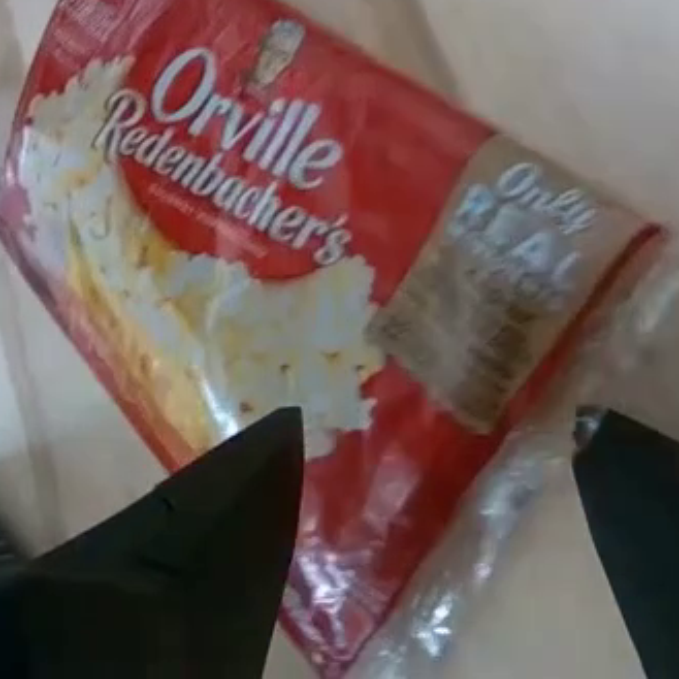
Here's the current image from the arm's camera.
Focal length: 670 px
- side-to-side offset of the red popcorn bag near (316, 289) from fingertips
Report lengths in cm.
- I'd say 2.2 cm left.
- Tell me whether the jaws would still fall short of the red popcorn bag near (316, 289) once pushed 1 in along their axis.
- No.
